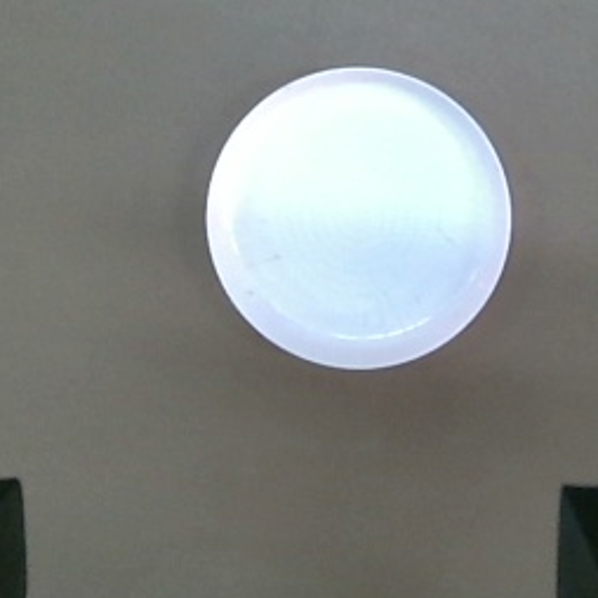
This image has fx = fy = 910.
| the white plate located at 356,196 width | 18.6 centimetres |
